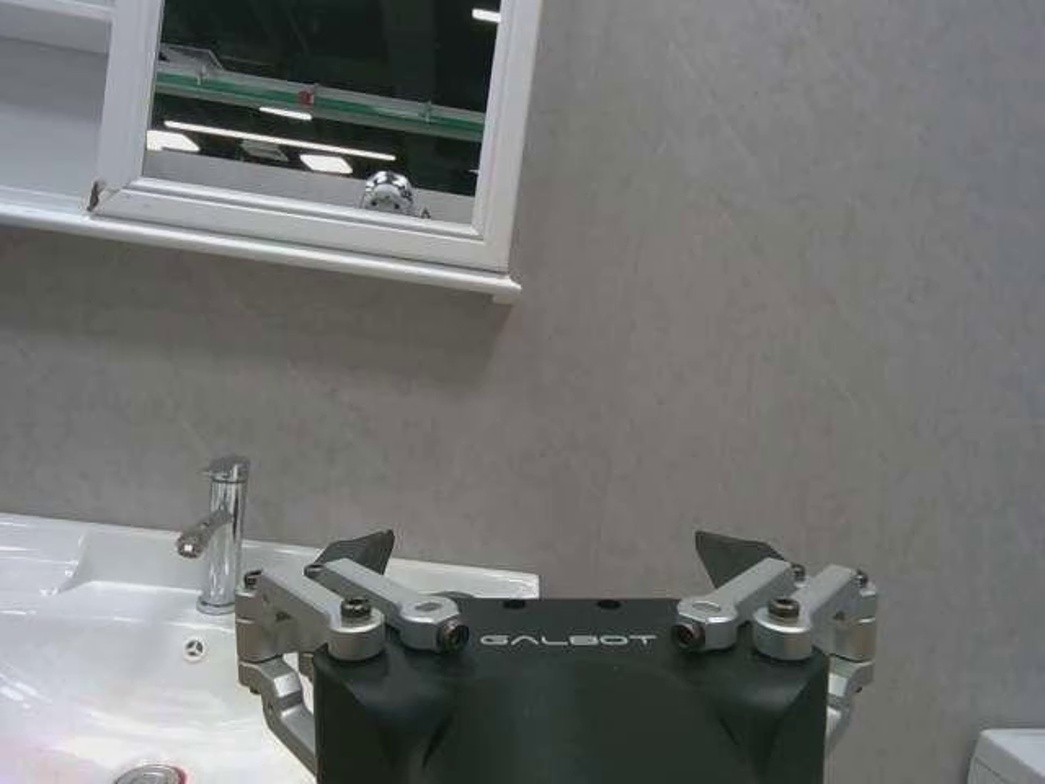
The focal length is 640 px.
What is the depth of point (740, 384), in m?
0.87
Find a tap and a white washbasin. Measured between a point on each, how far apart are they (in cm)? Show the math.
Tap: at (216, 538), depth ≈ 76.0 cm
White washbasin: at (110, 690), depth ≈ 69.1 cm
Gap across the image ≈ 17.6 cm
Depth gap = 76.0 − 69.1 = 6.9 cm
Straight-line distance = √(gap across the image² + depth gap²) = √(17.6² + 6.9²) = 18.9 cm
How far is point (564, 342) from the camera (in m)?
0.85
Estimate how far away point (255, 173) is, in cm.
75.6
